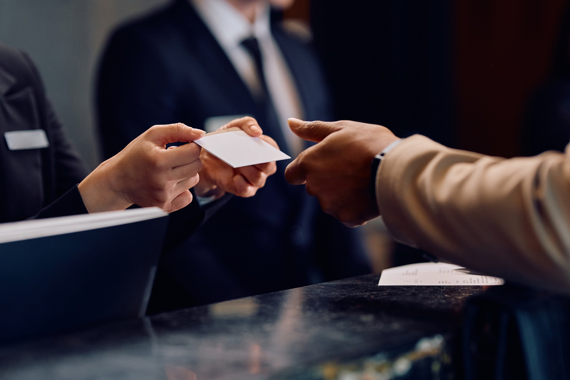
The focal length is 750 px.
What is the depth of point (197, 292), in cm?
133.1
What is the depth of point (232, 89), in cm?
137.6
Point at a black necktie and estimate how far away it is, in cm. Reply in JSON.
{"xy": [265, 96], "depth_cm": 141.7}
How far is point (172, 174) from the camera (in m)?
0.830
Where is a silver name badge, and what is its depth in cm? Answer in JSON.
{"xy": [26, 139], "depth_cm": 99.5}
